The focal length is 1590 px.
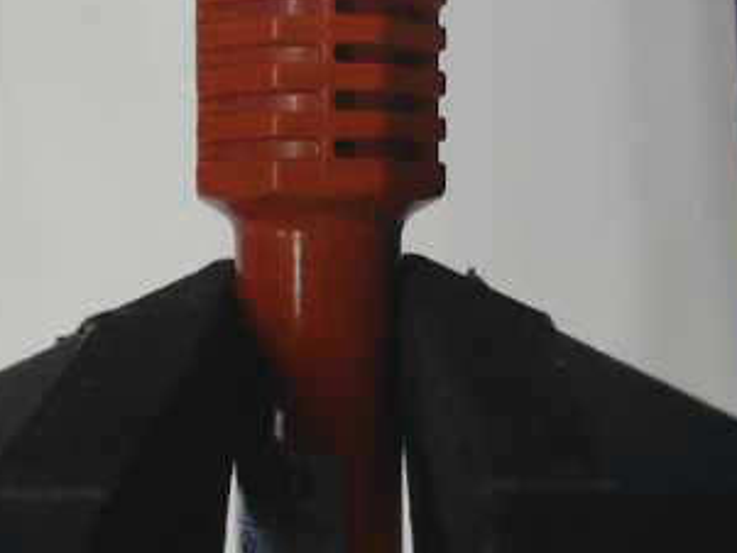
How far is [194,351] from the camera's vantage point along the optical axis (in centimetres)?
11.8

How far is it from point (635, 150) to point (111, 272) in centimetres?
10.1

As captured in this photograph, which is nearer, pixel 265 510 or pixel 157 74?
pixel 265 510

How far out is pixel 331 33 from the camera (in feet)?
0.480

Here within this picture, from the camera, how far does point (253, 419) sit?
0.502ft

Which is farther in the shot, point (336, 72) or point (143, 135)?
point (143, 135)

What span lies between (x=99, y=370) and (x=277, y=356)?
42 millimetres

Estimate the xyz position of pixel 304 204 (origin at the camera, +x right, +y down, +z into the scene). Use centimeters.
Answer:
(-0.6, -0.7, 14.8)

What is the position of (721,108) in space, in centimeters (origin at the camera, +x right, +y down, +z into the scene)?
(6.7, -3.2, 30.6)

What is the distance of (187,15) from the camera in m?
0.284

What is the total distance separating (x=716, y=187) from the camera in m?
0.305

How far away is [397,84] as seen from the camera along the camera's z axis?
0.150 m

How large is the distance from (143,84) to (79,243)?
0.031m

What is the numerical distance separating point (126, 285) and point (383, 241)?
13.6 cm

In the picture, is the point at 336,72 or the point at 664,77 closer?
the point at 336,72

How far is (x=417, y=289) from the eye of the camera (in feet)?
0.481

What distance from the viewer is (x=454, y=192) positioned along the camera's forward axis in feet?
0.966

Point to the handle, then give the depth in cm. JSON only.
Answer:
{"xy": [317, 174], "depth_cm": 14.6}
